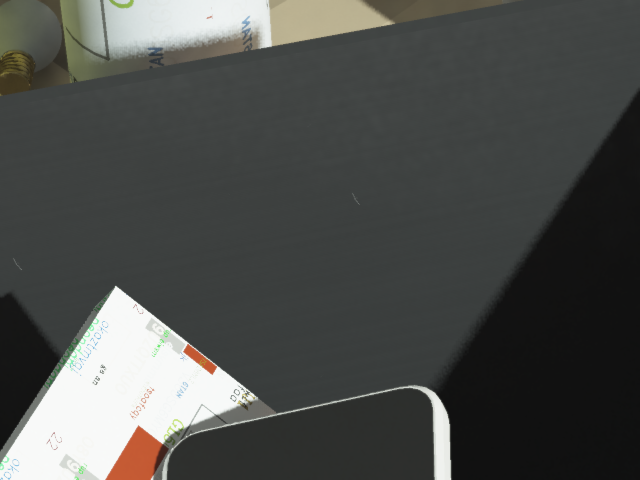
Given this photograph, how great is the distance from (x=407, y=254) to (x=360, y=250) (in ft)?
0.05

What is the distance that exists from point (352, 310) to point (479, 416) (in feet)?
0.22

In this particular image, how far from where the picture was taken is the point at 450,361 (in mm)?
820

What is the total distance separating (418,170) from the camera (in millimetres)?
767

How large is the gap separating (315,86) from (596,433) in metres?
0.18

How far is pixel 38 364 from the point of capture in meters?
0.78

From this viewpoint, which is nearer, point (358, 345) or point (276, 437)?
point (276, 437)

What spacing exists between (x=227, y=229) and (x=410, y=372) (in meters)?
0.09

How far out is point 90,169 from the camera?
0.74m

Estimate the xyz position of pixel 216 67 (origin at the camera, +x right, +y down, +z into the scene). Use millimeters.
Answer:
(-28, -46, 725)

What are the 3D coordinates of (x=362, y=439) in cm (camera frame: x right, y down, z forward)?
(1.0, 4.9, 66.5)

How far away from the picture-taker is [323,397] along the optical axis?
0.82 m

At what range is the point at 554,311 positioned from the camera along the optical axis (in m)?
0.82

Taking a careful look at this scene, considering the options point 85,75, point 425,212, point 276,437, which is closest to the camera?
point 276,437

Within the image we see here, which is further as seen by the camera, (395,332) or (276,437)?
(395,332)

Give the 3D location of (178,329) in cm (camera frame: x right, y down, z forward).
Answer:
(-4.1, 2.6, 78.4)

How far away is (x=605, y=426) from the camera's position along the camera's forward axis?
0.86m

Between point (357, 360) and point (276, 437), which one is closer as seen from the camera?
point (276, 437)

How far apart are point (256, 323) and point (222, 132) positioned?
0.07 meters

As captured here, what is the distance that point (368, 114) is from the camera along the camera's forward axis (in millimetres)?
749

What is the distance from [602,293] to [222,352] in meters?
0.12

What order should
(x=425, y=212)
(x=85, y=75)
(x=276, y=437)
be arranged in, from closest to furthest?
(x=276, y=437), (x=425, y=212), (x=85, y=75)

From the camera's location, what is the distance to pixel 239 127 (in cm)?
74.1
